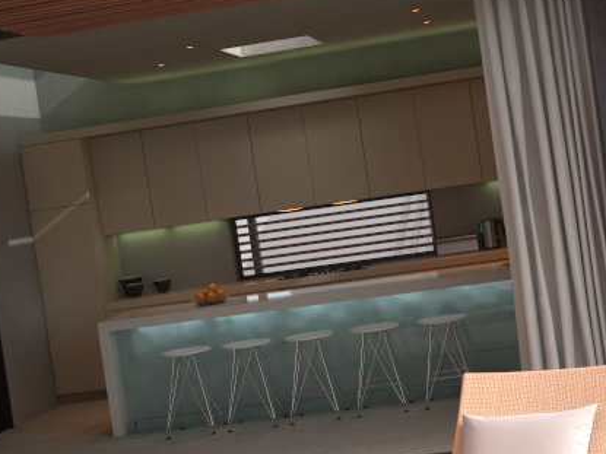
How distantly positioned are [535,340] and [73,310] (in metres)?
5.82

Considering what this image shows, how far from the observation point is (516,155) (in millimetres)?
7791

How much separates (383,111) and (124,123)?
242 centimetres

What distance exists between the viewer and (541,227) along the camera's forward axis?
7.80m

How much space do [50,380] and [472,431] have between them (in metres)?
7.68

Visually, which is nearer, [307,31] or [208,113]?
[307,31]

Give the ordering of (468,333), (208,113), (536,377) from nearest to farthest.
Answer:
(536,377) → (468,333) → (208,113)

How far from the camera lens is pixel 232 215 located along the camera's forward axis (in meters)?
12.2

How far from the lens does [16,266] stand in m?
11.9

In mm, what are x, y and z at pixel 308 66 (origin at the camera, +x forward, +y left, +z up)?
(12381, -58, 1544)

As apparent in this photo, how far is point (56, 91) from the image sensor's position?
12881 millimetres

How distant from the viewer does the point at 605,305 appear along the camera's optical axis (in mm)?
7730

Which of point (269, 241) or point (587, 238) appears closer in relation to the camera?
point (587, 238)

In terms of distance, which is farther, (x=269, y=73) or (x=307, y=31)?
(x=269, y=73)

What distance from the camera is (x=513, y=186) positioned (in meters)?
7.67

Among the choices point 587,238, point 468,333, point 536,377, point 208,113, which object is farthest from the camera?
point 208,113

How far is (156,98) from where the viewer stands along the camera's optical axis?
12686mm

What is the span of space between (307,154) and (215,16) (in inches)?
133

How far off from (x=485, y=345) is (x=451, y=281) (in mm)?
580

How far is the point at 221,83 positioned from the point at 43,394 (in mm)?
3392

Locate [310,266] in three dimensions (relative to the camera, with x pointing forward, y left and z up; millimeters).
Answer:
(12642, -74, -385)

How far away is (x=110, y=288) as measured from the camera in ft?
40.9

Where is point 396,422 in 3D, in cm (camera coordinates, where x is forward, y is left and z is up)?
(899, -65, -136)
